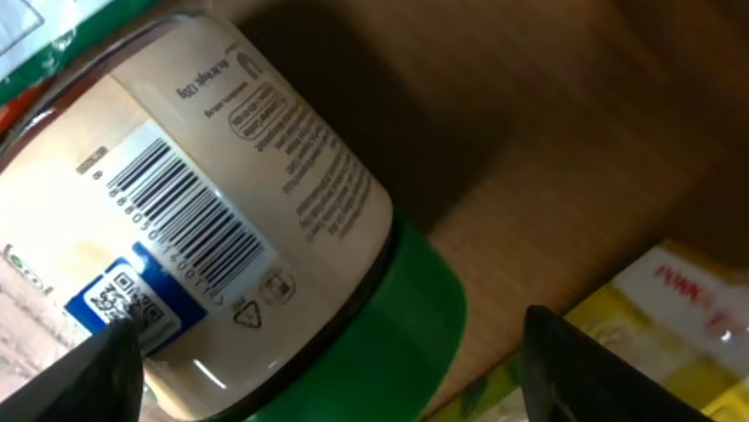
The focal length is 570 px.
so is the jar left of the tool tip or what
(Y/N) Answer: Y.
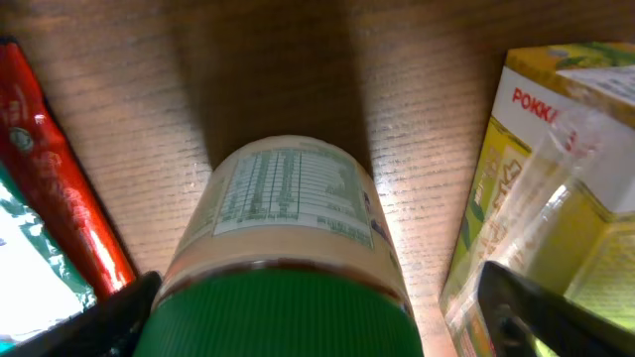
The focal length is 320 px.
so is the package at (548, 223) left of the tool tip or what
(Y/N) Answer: N.
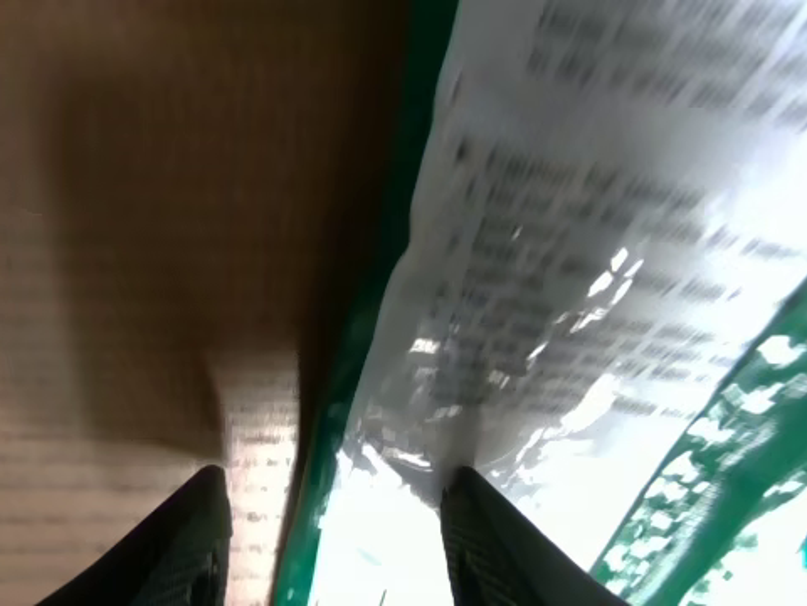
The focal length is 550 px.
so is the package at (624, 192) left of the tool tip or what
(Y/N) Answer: N.
